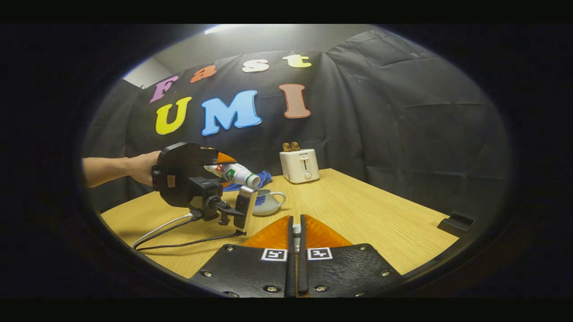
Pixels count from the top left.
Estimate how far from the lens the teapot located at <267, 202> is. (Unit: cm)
about 32.8 centimetres
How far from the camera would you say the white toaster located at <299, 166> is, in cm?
about 56.5 centimetres
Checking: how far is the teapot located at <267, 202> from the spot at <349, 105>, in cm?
about 75.1 centimetres
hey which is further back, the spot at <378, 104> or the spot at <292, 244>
the spot at <378, 104>
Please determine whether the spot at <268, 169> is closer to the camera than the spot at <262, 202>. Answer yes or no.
no
